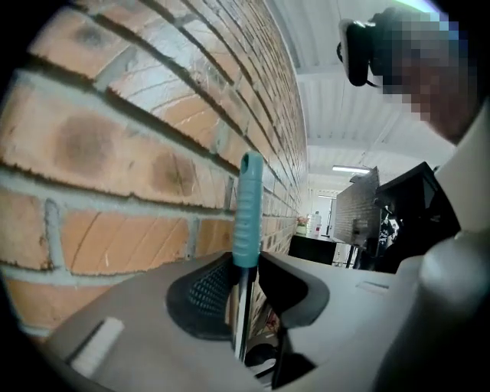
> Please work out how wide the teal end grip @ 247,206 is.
0.9 inches.
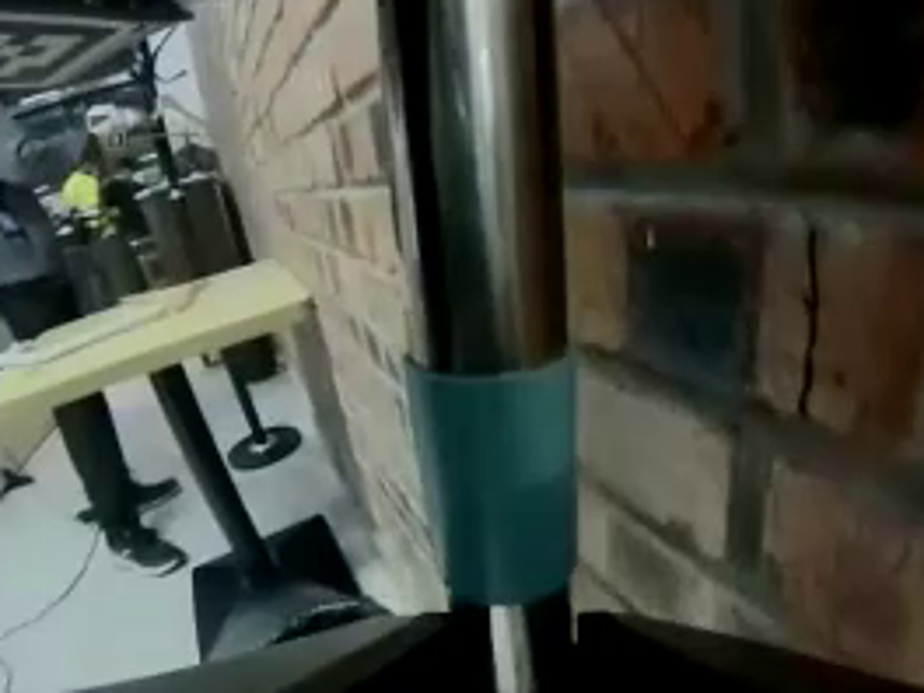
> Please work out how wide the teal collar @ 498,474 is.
1.0 inches.
